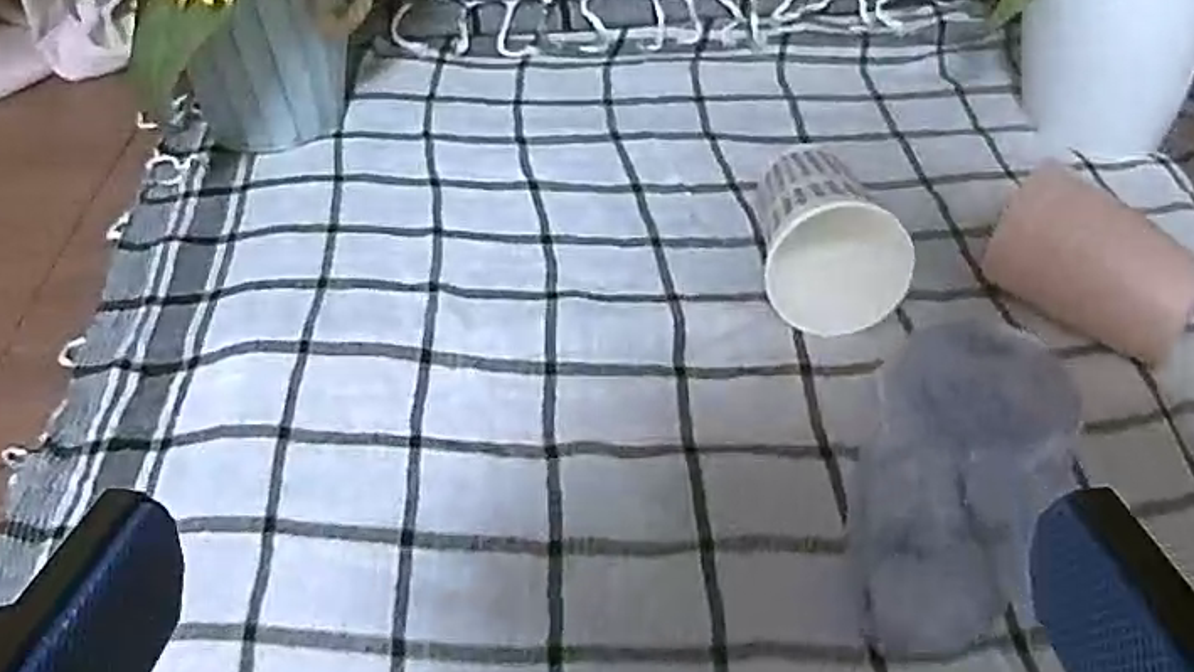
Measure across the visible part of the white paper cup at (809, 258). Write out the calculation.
Actual size ≈ 6.6 cm
Endpoints: (768, 297), (871, 200)
Size in pixels = sqrt((871 - 768)^2 + (297 - 200)^2) = 141 px
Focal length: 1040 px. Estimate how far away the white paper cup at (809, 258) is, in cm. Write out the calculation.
Depth = focal length * actual size / size in pixels = 1040 * 6.6 / 141 = 48.7 cm
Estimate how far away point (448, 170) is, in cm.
61.6
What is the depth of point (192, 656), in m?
0.342
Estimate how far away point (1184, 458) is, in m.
0.411
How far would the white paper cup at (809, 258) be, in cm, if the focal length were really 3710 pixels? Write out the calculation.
Depth = focal length * actual size / size in pixels = 3710 * 6.6 / 141 = 173.7 cm
